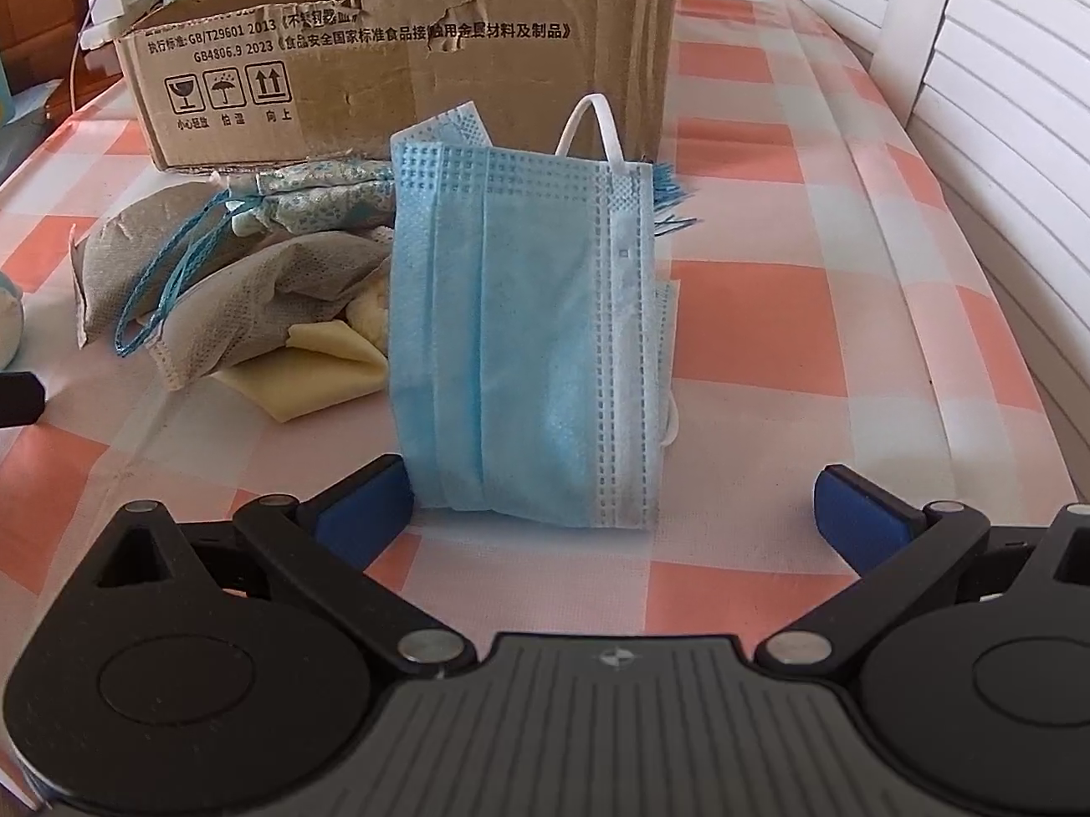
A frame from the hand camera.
grip width for the light blue face mask at pixel [528, 403]	6.2 cm
range to the yellow cloth at pixel [324, 365]	16.4 cm
the light blue face mask at pixel [528, 403] depth (from camera)	14.0 cm
